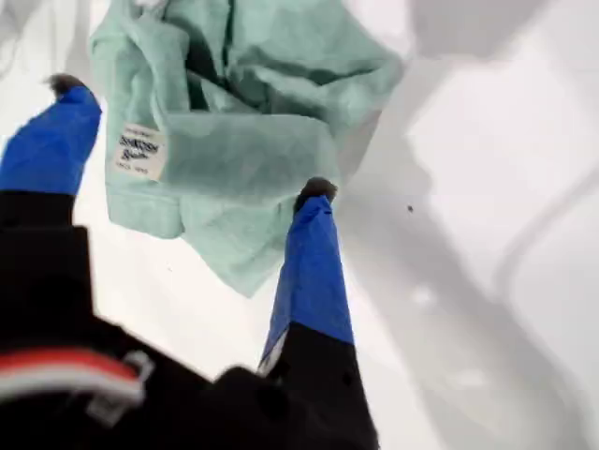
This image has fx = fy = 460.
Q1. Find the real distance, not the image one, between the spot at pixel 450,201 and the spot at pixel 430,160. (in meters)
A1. 0.023 meters.

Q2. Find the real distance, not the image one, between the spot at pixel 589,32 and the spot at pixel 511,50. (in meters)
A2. 0.029 meters.

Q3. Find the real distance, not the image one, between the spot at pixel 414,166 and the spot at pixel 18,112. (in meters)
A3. 0.352 meters.

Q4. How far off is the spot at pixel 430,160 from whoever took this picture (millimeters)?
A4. 230 millimeters.

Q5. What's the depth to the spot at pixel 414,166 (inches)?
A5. 9.2 inches.

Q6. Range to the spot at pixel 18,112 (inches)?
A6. 15.8 inches.

